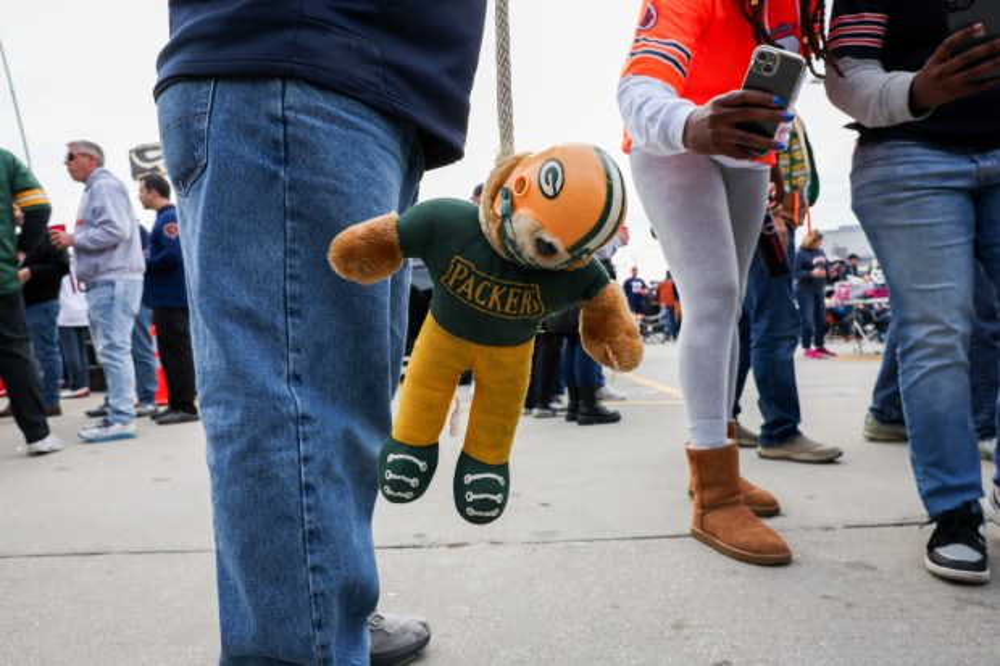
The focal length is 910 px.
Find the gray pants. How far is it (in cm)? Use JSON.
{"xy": [704, 270], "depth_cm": 202.5}
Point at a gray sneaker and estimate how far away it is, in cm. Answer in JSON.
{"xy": [800, 450], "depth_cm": 282.4}
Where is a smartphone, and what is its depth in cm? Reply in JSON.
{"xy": [775, 83], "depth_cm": 138.4}
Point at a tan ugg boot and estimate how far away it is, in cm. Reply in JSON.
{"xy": [729, 510], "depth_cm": 200.6}
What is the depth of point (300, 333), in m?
1.187
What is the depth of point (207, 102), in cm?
118.4
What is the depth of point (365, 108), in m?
1.209
